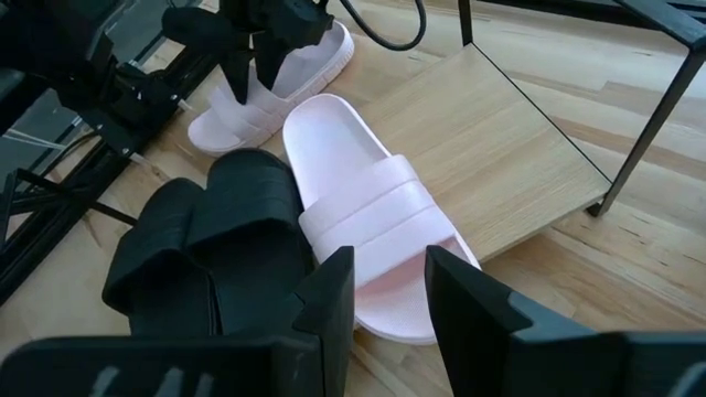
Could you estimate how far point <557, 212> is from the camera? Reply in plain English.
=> I'd estimate 10.4 inches.
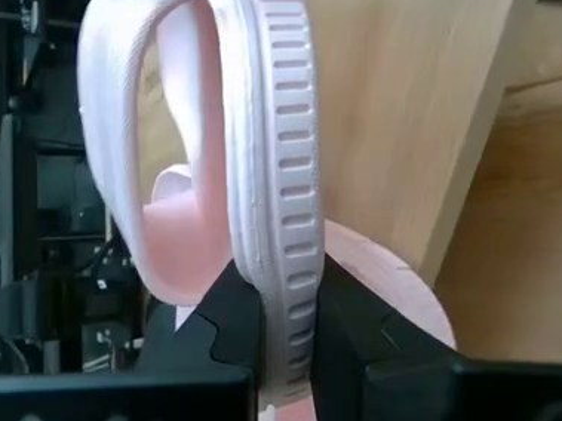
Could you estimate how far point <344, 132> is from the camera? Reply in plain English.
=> I'd estimate 9.2 inches.
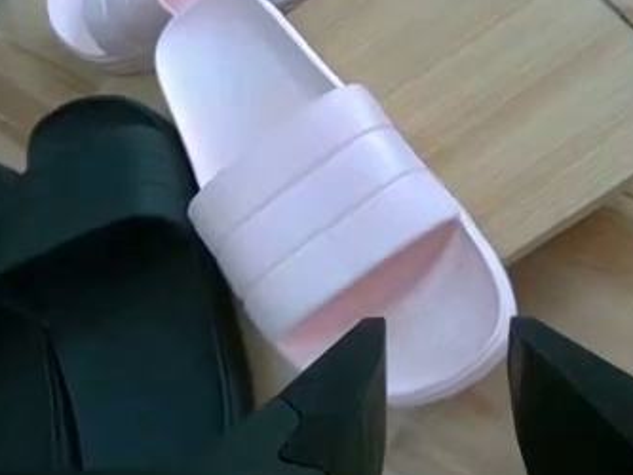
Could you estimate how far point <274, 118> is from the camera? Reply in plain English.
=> I'd estimate 12.1 inches.
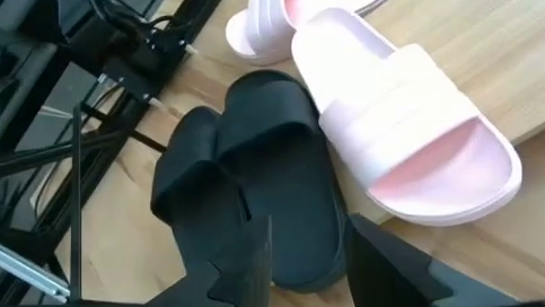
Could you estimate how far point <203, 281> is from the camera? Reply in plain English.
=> I'd estimate 2.5 inches.
